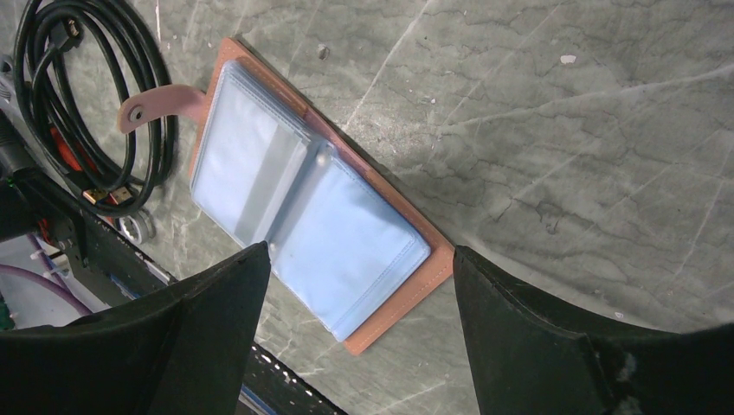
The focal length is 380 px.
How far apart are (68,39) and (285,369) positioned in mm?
279

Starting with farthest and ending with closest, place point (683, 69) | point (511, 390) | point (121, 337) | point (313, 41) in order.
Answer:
point (313, 41)
point (683, 69)
point (511, 390)
point (121, 337)

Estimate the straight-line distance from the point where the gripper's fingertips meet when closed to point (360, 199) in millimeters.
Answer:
32

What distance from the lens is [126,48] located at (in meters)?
0.229

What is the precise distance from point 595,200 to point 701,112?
3.8 centimetres

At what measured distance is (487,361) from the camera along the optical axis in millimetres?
103

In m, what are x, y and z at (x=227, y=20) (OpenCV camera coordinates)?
(-0.074, -0.093, 0.187)

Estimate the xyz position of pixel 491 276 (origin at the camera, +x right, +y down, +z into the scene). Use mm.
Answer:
(33, 20, 106)

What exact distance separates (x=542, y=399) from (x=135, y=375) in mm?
75

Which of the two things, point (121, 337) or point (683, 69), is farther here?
point (683, 69)

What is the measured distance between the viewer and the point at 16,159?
1.223 ft

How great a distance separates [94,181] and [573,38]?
330mm

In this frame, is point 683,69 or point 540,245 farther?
point 540,245

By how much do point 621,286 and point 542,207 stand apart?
0.132ft

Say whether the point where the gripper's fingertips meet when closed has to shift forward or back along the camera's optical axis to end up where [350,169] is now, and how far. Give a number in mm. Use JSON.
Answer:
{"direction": "forward", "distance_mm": 23}

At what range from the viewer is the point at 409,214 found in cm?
16.8

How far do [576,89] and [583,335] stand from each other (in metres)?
0.091

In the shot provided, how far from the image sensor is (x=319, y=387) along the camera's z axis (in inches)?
10.55

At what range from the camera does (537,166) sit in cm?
13.7

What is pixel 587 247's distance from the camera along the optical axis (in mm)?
138

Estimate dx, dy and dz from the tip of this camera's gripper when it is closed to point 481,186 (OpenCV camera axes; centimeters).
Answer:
(4.9, -2.6, 0.1)

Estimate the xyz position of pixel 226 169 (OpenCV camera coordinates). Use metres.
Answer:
(-0.081, -0.020, 0.206)

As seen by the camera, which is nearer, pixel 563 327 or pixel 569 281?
pixel 563 327

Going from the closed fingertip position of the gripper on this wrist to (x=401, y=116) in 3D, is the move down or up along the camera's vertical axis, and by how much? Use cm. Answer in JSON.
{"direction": "up", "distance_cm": 5.6}

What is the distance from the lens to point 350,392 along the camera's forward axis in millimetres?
250

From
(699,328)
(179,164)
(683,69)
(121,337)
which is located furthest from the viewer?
(179,164)

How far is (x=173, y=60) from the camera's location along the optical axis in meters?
0.219
